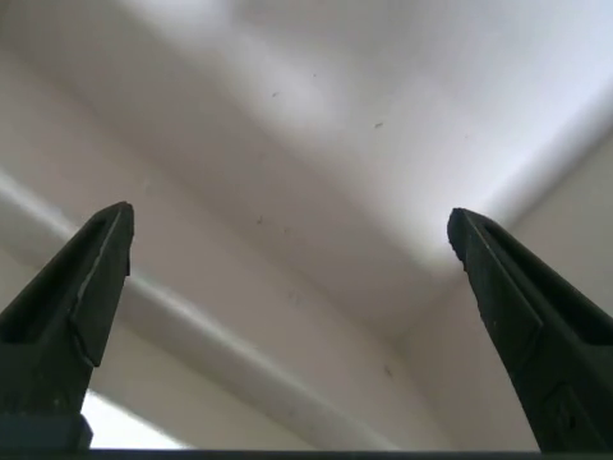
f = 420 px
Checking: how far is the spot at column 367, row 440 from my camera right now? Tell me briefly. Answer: The estimated depth of the spot at column 367, row 440 from the camera is 7.1 inches.
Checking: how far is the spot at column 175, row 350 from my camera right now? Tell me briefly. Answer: The estimated depth of the spot at column 175, row 350 from the camera is 5.8 inches.
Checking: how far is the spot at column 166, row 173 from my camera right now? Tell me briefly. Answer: The estimated depth of the spot at column 166, row 173 from the camera is 9.9 inches.
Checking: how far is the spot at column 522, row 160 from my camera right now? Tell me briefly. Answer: The estimated depth of the spot at column 522, row 160 from the camera is 11.3 inches.
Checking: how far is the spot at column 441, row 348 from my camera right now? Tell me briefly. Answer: The estimated depth of the spot at column 441, row 348 from the camera is 10.7 inches.
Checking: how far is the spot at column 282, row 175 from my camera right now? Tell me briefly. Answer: The estimated depth of the spot at column 282, row 175 from the camera is 10.6 inches.
